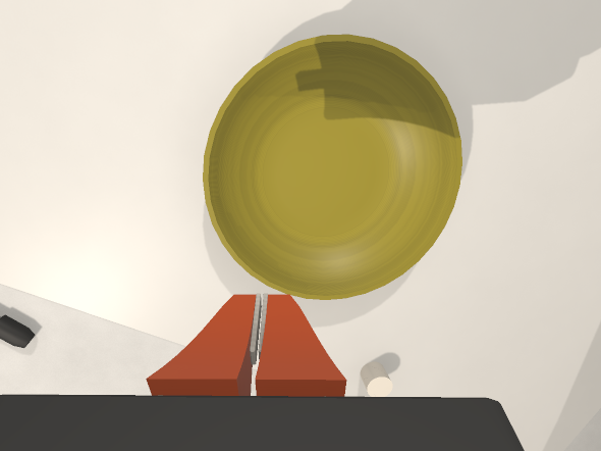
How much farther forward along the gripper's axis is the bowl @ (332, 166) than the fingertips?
13 cm.
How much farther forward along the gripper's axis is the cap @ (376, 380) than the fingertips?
8 cm.
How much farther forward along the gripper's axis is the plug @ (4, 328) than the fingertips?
7 cm.
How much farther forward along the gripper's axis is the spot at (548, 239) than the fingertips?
13 cm.
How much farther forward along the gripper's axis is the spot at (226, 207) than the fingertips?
10 cm.
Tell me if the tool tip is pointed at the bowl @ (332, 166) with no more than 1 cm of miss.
No.
